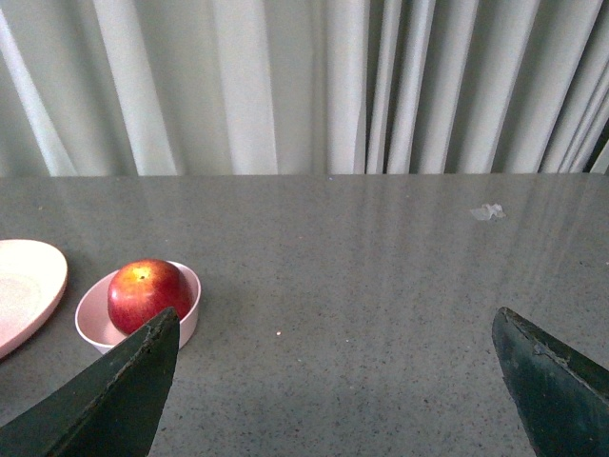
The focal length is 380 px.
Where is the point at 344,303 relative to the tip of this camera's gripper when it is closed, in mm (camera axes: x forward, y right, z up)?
(325, 37, -56)

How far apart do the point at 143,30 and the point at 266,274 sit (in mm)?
429

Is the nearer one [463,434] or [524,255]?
[463,434]

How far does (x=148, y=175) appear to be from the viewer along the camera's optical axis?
71.2 cm

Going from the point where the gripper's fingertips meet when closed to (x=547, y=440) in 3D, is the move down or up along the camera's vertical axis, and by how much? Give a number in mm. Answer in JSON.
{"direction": "down", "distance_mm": 22}

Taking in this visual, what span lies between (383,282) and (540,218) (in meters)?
0.304

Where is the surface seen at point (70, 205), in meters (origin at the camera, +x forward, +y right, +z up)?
(0.617, -0.384, 0.046)

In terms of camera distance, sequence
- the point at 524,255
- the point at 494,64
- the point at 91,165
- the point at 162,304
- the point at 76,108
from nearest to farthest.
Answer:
the point at 162,304, the point at 524,255, the point at 494,64, the point at 76,108, the point at 91,165

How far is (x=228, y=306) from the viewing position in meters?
0.422

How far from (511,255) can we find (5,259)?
654mm

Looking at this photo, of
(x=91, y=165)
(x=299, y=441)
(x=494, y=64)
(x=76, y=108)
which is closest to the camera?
(x=299, y=441)

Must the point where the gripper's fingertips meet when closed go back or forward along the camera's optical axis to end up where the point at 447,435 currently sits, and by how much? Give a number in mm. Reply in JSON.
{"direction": "forward", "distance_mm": 199}

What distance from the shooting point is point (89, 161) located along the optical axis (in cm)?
70.1

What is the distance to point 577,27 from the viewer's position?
0.552m

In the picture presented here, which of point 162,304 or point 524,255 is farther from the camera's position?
point 524,255

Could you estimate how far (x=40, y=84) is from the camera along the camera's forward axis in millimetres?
607

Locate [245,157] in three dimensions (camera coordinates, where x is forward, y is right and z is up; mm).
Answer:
(689, -109, 137)

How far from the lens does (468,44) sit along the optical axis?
0.565 m

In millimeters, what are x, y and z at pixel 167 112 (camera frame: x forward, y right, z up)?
(655, -238, 209)

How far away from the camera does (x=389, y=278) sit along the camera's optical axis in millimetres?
460

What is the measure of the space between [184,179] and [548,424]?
68.9 cm

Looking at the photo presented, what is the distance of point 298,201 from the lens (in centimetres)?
62.5

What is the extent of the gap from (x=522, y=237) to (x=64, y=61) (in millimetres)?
753

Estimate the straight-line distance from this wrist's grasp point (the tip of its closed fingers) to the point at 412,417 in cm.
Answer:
26.3

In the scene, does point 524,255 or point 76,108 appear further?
point 76,108

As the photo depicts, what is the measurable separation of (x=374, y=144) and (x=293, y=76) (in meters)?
0.182

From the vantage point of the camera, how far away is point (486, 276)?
462 millimetres
